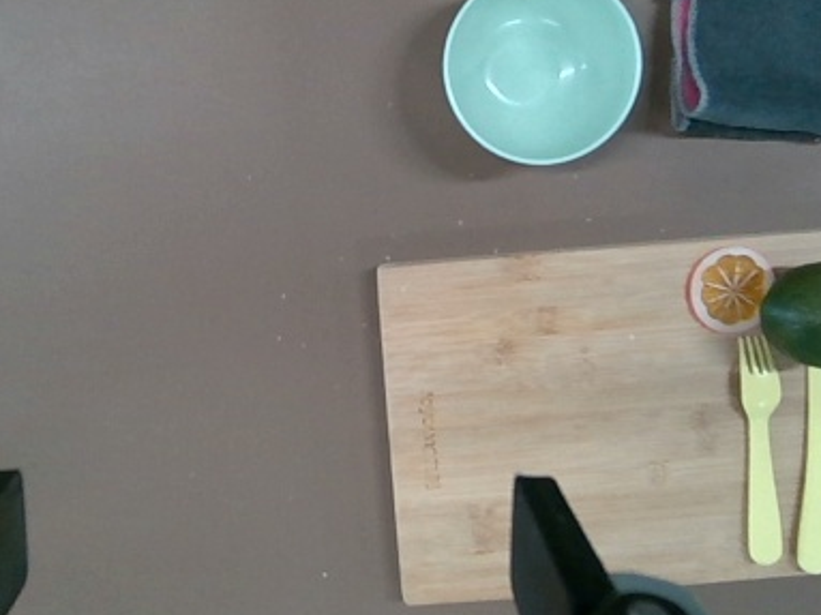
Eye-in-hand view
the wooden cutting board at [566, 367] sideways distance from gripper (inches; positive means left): -7
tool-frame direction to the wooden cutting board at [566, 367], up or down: down
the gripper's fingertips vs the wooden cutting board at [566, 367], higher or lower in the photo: lower
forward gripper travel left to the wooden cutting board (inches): 15
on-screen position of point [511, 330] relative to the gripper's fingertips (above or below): above
